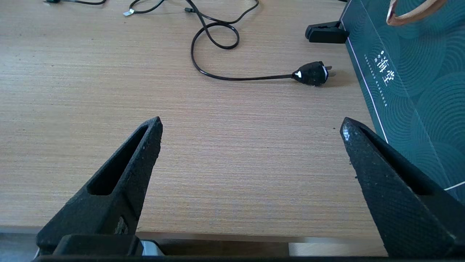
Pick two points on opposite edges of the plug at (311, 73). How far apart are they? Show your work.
True size ≈ 3.7 cm
Opposite edges: (307, 64), (318, 86)
Size in pixels = √((318 - 307)² + (86 - 64)²) = 25 px
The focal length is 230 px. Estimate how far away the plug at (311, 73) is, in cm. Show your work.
Depth = focal length × true size / size in pixels = 230 × 3.7 / 25 = 34.0 cm
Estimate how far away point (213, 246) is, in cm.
26.6
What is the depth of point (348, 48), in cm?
40.0
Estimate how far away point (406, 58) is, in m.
0.28
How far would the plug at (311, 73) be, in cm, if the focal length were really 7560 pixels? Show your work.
Depth = focal length × true size / size in pixels = 7560 × 3.7 / 25 = 1118.9 cm
